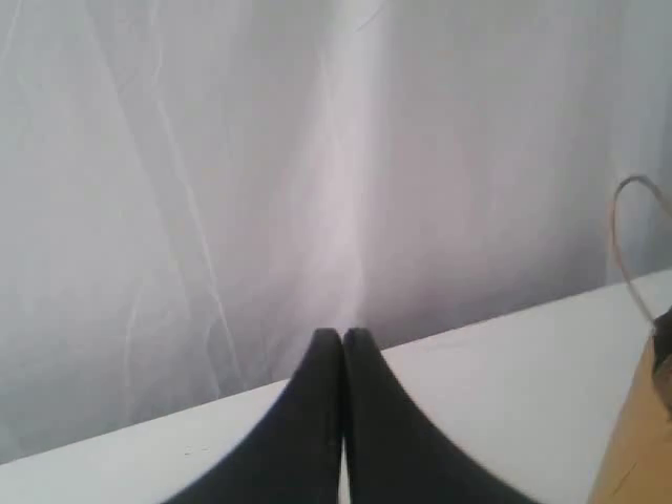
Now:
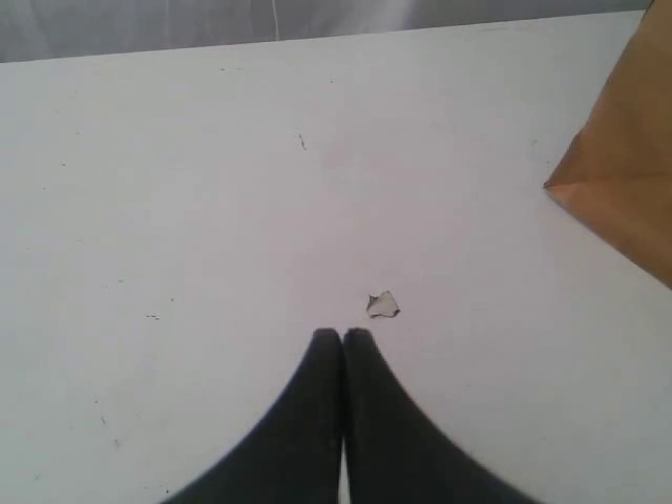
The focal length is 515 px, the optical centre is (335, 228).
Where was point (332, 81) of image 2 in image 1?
hidden
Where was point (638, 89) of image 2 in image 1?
out of view
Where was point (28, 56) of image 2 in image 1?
out of view
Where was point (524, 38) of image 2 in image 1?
[462, 366]
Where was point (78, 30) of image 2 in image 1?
[35, 426]
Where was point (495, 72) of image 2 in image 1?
[444, 429]
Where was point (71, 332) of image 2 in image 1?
out of view
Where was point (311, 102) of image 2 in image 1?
out of view
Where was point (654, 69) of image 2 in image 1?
out of view
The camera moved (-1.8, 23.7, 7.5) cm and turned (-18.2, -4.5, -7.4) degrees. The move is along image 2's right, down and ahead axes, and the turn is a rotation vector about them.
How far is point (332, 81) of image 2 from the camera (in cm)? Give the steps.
In image 1: hidden, so can't triangulate
Depth by eye ≈ 59.2 cm
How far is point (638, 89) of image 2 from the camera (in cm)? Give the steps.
In image 1: out of view, so can't triangulate
Depth by eye ≈ 31.7 cm
